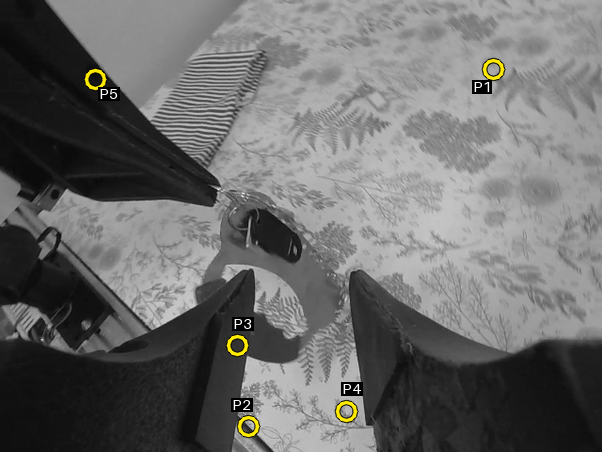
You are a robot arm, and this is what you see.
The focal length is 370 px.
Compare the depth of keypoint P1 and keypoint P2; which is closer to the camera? keypoint P2
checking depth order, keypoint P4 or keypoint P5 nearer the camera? keypoint P5
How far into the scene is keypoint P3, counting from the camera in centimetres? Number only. 11.2
